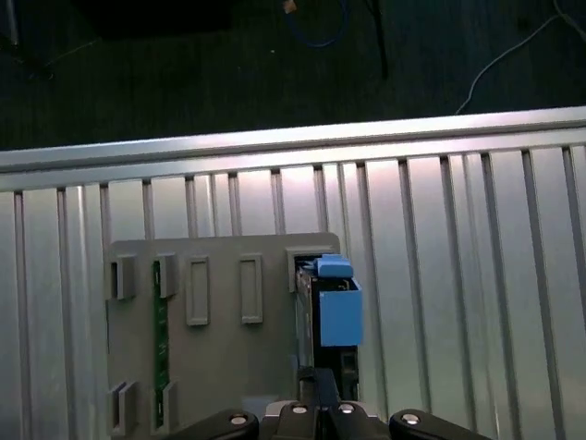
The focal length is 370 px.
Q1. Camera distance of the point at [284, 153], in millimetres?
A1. About 341 millimetres.

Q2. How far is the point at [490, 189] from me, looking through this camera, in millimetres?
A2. 345 millimetres, roughly.

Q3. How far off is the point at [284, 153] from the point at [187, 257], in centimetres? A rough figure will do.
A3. I get 13 centimetres.

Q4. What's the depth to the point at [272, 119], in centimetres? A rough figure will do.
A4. The depth is 117 centimetres.

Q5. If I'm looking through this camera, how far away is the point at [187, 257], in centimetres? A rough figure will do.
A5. About 32 centimetres.

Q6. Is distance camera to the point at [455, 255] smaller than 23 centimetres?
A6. No

